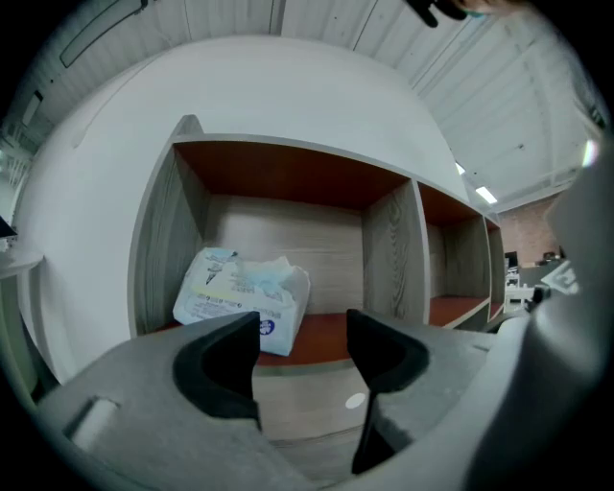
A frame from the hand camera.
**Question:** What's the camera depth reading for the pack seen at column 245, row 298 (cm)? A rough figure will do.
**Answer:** 13 centimetres

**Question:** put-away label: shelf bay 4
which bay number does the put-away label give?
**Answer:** the label says bay 4.

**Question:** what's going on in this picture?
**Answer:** a two-fingered gripper is facing an open wooden shelf unit with a soft, mostly white plastic pack lying in one compartment.

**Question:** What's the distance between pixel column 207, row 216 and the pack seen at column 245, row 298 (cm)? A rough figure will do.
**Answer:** 18 centimetres

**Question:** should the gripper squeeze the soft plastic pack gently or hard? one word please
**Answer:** gently

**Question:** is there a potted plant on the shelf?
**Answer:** no, there's no potted plant on the shelf.

